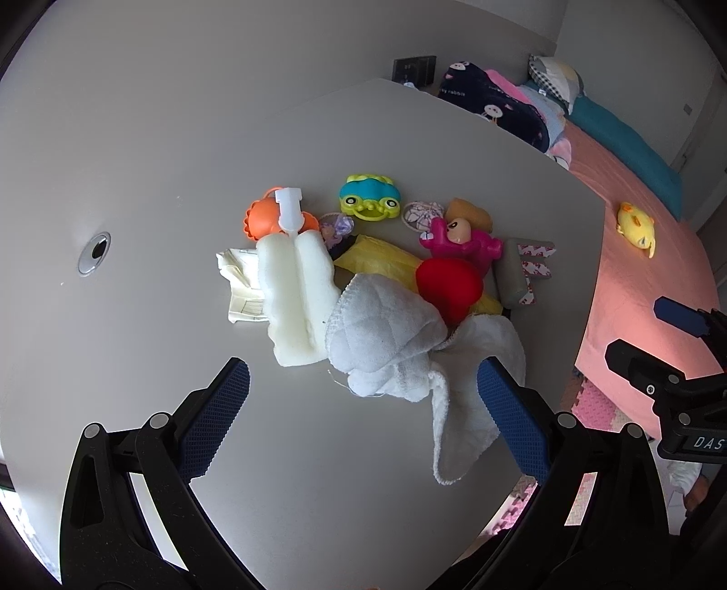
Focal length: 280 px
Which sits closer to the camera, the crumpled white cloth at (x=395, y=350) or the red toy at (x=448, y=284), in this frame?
crumpled white cloth
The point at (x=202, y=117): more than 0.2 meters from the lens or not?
yep
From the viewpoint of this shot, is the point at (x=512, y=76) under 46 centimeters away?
nope
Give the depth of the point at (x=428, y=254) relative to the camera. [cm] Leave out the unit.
23.0
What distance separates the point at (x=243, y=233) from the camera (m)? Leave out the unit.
0.232
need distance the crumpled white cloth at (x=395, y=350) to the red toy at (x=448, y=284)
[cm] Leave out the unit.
6.1
